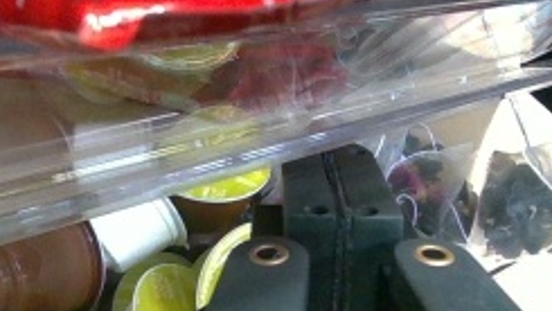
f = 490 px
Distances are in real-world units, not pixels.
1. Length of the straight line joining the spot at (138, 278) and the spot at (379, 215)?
Best guess: 120 mm.
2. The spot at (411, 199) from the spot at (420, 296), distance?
Just about 188 mm.
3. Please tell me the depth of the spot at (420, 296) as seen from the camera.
The camera is 65 mm from the spot at (420, 296).
